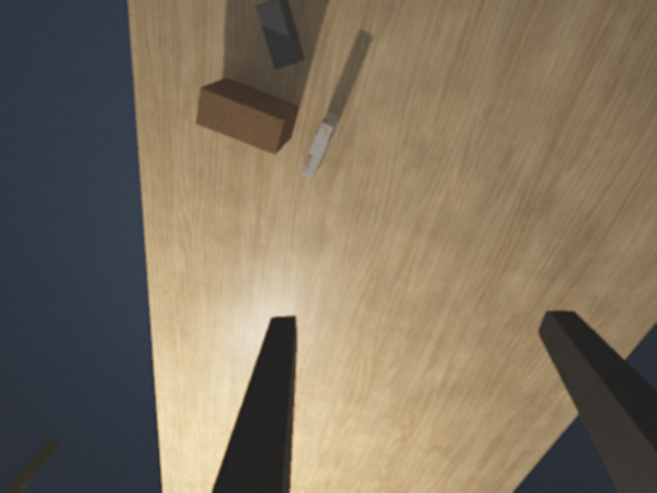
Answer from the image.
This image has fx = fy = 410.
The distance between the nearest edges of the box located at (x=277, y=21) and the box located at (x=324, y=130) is 6 centimeters.
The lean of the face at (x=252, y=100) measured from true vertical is 1°.
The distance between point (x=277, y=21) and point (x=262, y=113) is 9 centimeters.
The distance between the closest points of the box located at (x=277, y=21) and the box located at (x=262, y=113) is 3 centimeters.
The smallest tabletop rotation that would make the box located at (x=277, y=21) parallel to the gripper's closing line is 75°.
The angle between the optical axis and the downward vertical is 33°.
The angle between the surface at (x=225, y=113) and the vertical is 90°.
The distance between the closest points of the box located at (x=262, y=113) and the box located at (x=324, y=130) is 3 centimeters.
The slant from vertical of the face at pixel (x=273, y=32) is 90°.
